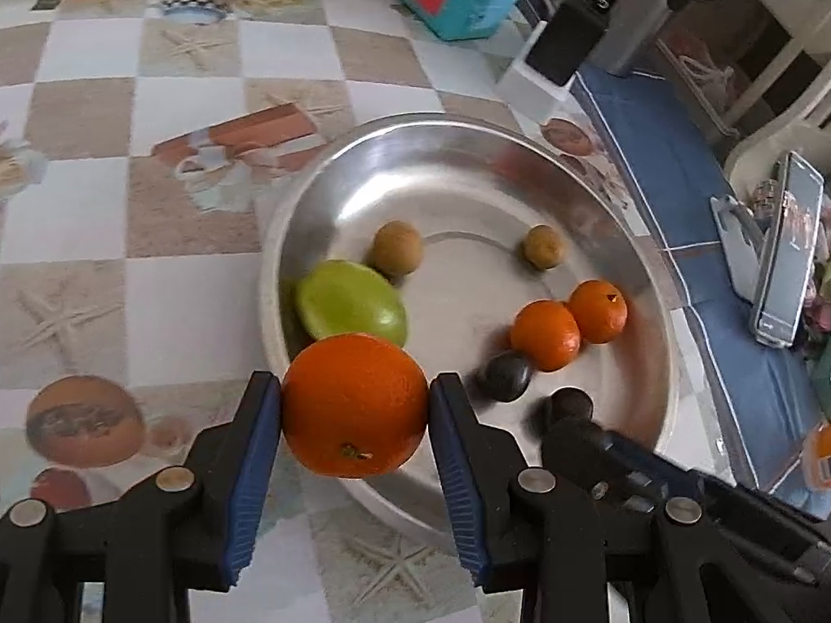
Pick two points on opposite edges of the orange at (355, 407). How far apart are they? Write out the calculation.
Physical span ≈ 3.8 cm
Edge pixels: (355, 334), (355, 478)
Apparent span = 478 - 334 = 144 px
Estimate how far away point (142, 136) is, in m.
0.26
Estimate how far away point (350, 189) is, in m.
0.26
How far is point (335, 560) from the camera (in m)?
0.18
